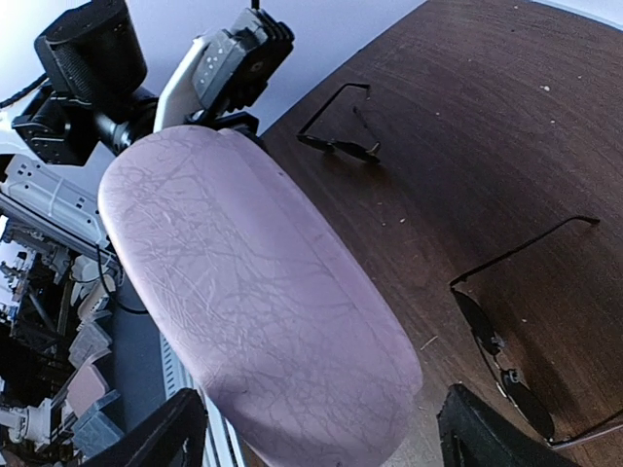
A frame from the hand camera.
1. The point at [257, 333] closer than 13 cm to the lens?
Yes.
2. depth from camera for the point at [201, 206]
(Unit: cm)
Roughly 11.2 cm.
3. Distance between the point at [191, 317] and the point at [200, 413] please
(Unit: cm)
They're about 3.2 cm apart.
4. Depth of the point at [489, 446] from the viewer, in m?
Its depth is about 0.062 m.
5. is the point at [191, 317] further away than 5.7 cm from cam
Yes.
